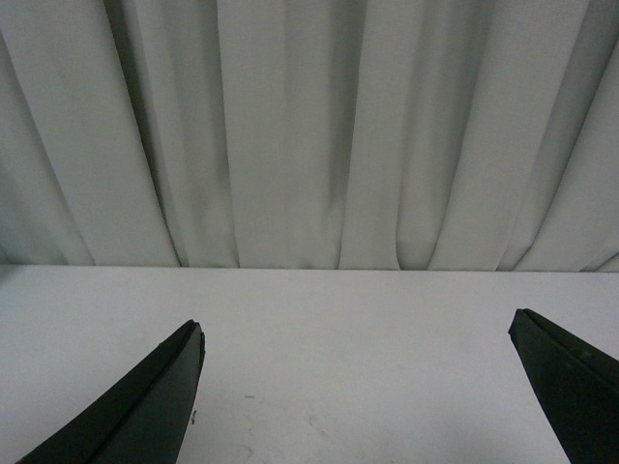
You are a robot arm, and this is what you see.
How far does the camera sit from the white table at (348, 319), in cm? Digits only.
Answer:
47.9
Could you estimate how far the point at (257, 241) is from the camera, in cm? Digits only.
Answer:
53.1
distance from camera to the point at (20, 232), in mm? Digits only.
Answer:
542
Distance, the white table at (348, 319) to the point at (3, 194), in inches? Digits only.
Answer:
18.9
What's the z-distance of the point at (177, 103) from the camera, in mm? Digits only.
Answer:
414
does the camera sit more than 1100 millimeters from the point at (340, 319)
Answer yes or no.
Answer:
no
